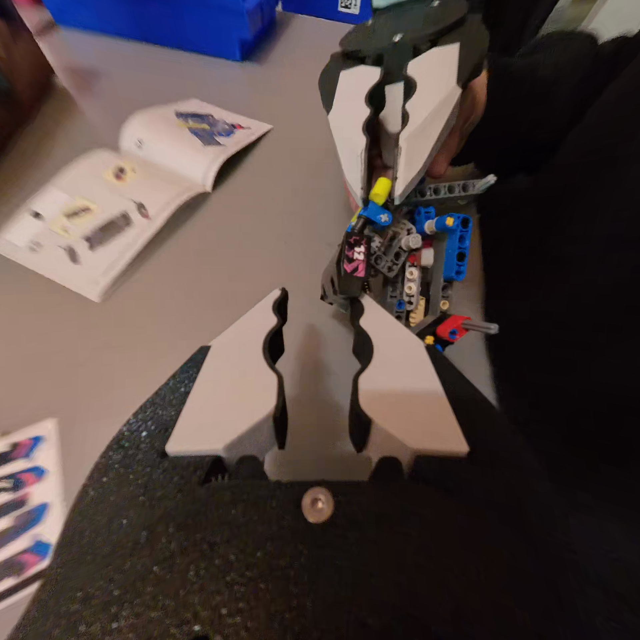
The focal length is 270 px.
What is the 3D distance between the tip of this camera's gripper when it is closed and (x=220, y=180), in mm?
193

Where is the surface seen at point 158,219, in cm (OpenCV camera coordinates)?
(-13.2, -8.2, 21.9)

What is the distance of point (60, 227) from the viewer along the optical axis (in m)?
0.213

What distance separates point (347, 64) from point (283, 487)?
219 millimetres

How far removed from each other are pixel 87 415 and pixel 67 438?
14 mm

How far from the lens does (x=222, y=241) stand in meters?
0.230

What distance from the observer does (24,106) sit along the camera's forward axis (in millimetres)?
273

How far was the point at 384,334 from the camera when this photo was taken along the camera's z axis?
0.101 metres

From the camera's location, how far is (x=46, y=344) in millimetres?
180

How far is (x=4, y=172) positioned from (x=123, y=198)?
0.131 metres

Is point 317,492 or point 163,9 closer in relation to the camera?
point 317,492

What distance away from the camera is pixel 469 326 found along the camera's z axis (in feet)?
0.417

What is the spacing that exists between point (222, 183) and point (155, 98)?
0.569ft

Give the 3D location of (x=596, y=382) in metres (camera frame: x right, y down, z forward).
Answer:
(0.144, 0.033, 0.139)

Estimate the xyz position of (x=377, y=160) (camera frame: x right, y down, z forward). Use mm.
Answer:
(42, -115, 193)

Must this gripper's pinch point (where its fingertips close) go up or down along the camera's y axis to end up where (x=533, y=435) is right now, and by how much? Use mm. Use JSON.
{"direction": "down", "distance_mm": 86}

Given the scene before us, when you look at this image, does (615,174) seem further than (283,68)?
No

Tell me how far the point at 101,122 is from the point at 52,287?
0.696 feet

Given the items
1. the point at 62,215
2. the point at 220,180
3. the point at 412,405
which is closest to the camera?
the point at 412,405

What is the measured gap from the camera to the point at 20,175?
0.245 metres

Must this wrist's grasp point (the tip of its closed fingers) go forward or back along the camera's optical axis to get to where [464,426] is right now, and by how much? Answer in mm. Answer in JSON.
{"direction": "back", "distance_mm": 84}

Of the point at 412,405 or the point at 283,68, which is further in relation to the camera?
the point at 283,68

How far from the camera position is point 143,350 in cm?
18.3

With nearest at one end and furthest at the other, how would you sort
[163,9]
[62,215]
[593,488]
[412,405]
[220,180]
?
[412,405] < [593,488] < [62,215] < [220,180] < [163,9]

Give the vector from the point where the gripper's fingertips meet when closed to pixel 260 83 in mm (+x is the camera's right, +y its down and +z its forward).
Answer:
(-78, -296, 200)

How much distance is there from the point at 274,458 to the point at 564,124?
325mm

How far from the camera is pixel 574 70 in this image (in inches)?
7.67
